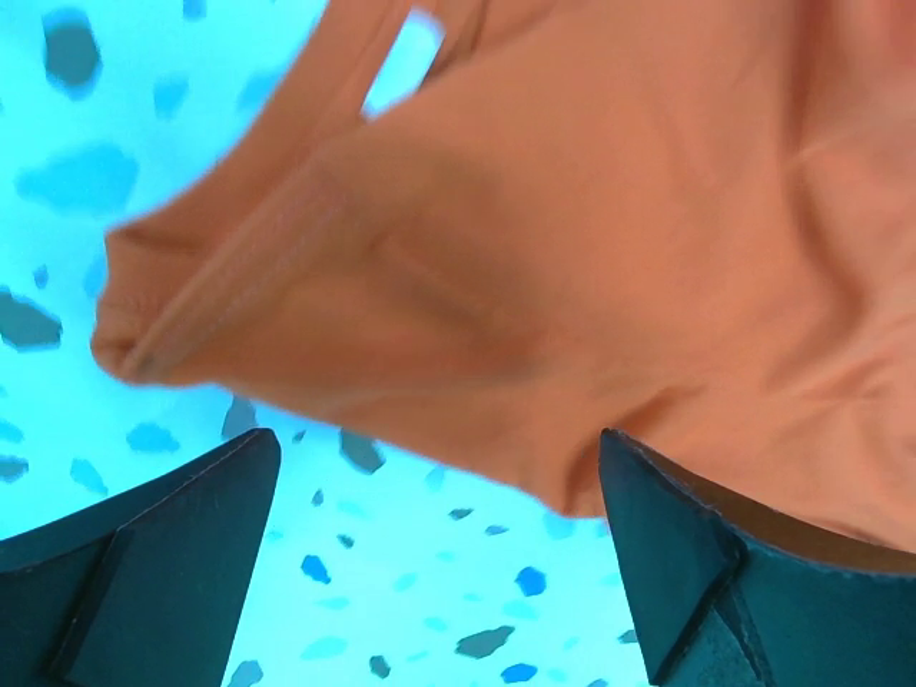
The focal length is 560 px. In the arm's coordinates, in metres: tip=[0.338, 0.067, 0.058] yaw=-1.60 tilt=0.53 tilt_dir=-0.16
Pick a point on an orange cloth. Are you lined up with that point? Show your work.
Orange cloth: at (631, 218)
Where the gripper would land: (431, 377)
Gap right in the picture ≈ 0.065 m
Gap up in the picture ≈ 0.053 m
Picture right, in the arm's axes = (cos(yaw), sin(yaw)) = (cos(-1.60), sin(-1.60)) = (-0.029, -1.000)
Picture up, in the arm's axes = (-sin(yaw), cos(yaw)) = (1.000, -0.029)
Move = gap right × picture right + gap up × picture up = 0.065 × (-0.029, -1.000) + 0.053 × (1.000, -0.029) = (0.051, -0.067) m
Target = tip + move = (0.338, 0.067) + (0.051, -0.067) = (0.389, 0.000) m
Length of the move = √(0.051² + (-0.067)²) = 0.084 m
Lined up (within 0.02 m)? 0.084 ≥ 0.02, so no
